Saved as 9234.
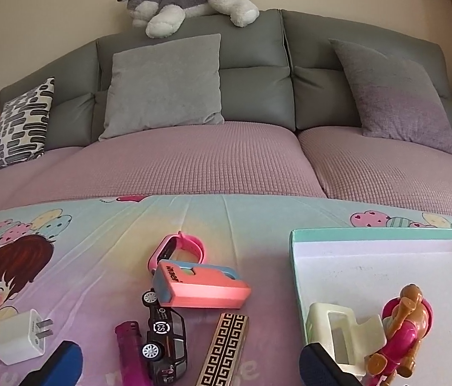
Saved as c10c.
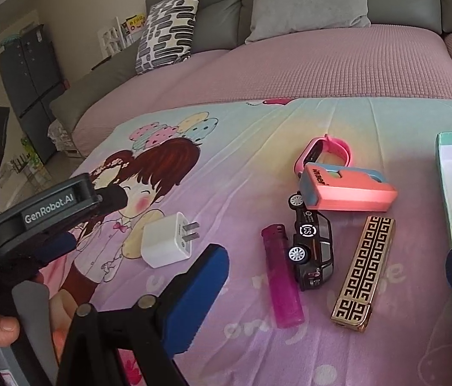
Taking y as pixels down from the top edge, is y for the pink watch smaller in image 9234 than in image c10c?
no

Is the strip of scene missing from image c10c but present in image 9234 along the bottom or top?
top

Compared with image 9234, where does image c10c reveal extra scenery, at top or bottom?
bottom

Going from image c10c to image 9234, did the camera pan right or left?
right

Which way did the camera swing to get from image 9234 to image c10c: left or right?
left

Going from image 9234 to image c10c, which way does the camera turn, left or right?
left

